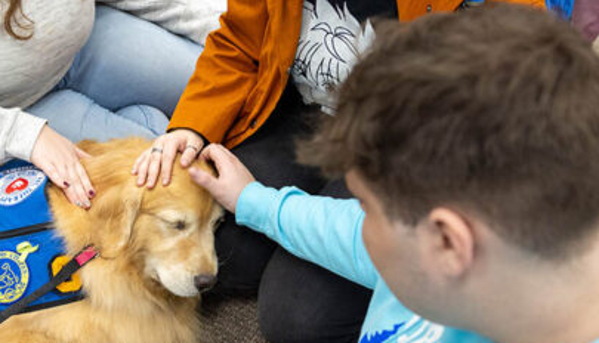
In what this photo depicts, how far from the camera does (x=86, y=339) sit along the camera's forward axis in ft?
5.25

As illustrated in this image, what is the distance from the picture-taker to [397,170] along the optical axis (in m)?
0.68

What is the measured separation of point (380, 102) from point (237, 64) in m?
1.07

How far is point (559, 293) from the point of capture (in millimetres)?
716

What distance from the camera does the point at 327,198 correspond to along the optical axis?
140 cm

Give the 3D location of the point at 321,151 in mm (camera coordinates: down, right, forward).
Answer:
(-21, 22, 766)

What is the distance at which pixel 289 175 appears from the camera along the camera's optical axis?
1737 mm

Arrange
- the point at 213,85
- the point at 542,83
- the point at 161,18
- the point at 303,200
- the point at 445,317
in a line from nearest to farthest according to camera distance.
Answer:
the point at 542,83 → the point at 445,317 → the point at 303,200 → the point at 213,85 → the point at 161,18

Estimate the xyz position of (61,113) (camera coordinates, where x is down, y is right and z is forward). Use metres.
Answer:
(-0.15, -0.62, 1.87)

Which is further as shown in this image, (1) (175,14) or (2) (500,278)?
(1) (175,14)

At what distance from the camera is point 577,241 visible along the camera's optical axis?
0.69 metres

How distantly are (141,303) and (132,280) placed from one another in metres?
0.07

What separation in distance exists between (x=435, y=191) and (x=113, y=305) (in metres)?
1.10

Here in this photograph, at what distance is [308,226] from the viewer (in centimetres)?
136

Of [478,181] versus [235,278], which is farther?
[235,278]

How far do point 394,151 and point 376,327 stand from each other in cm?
45

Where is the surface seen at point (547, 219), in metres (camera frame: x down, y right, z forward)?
(0.04, 0.22, 0.67)

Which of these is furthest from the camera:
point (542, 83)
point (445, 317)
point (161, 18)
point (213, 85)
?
point (161, 18)

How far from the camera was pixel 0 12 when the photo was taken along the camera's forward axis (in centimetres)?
160

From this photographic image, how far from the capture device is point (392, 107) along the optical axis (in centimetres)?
66

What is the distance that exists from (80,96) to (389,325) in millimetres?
1227

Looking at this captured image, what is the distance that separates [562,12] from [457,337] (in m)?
0.99
